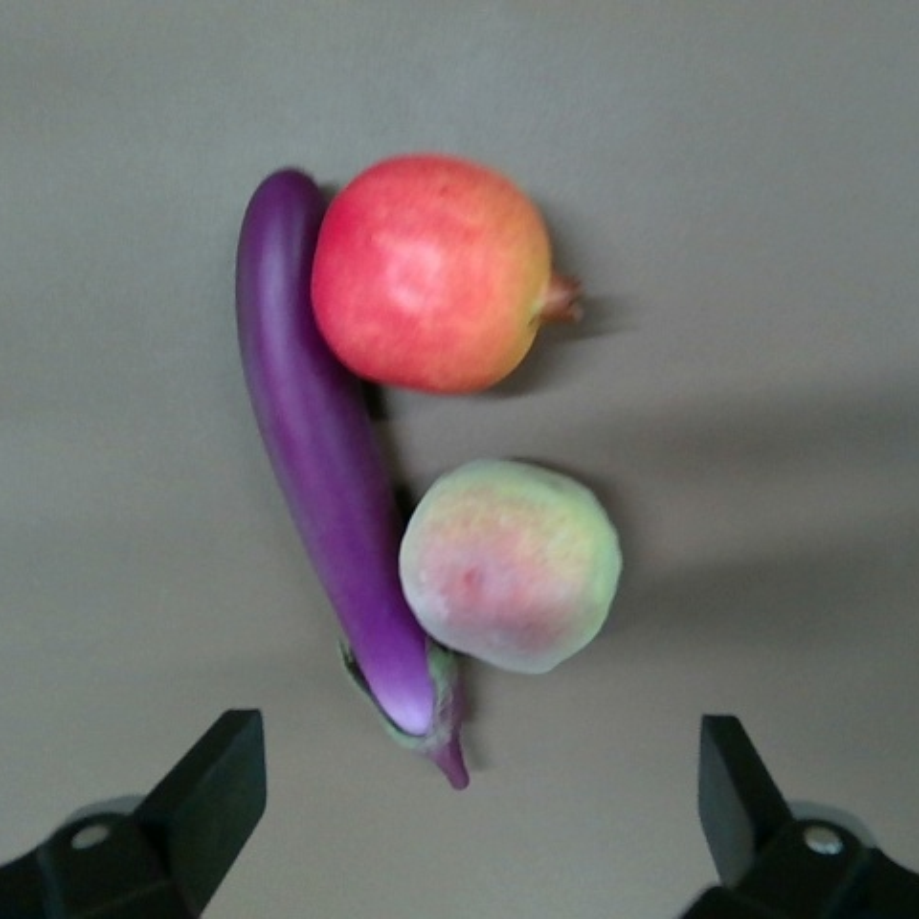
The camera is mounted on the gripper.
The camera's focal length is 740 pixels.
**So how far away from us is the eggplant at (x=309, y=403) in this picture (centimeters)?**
Roughly 26.5 centimeters from the viewpoint.

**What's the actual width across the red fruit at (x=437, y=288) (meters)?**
Best guess: 0.077 meters.

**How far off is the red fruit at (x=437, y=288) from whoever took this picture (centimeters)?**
About 21.6 centimeters.

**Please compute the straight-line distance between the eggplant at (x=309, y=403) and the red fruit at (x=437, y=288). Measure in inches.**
3.0 inches

